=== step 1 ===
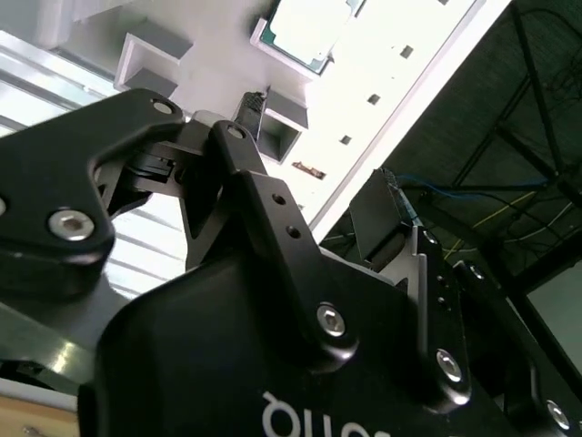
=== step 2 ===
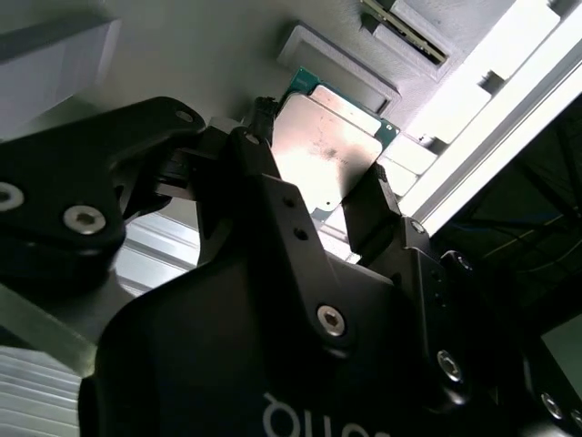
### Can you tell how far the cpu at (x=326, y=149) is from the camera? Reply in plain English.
The camera sees the cpu at (x=326, y=149) at a depth of 0.144 m.

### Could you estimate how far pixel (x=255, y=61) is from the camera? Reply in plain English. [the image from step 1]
The distance from the camera to pixel (x=255, y=61) is 0.259 m.

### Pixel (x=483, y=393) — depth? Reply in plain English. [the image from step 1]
Pixel (x=483, y=393) is at a depth of 0.084 m.

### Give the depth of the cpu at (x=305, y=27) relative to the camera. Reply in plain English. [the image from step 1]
The cpu at (x=305, y=27) has a depth from the camera of 0.233 m.

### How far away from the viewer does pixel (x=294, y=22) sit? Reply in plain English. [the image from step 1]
The estimated depth of pixel (x=294, y=22) from the camera is 0.231 m.

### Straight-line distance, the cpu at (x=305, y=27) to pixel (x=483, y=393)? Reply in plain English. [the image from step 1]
The 3D distance between the cpu at (x=305, y=27) and pixel (x=483, y=393) comes to 0.224 m.

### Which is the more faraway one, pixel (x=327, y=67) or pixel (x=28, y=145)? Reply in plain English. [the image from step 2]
Between pixel (x=327, y=67) and pixel (x=28, y=145), the more distant from the lens is pixel (x=327, y=67).

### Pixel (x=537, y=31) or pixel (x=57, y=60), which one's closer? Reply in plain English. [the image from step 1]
Pixel (x=57, y=60) and pixel (x=537, y=31) differ in depth, and the closer of them is pixel (x=57, y=60).

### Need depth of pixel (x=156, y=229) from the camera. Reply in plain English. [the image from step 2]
Looking through the camera, pixel (x=156, y=229) is about 0.239 m away.

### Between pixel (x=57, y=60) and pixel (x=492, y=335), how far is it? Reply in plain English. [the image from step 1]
The vector from pixel (x=492, y=335) to pixel (x=57, y=60) has a length of 0.318 m.

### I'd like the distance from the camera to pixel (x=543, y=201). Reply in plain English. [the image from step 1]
From where the picture was taken, pixel (x=543, y=201) is about 1.316 m away.

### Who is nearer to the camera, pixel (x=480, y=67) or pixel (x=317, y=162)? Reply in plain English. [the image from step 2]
In the depth comparison of pixel (x=480, y=67) and pixel (x=317, y=162), the closer one is pixel (x=317, y=162).

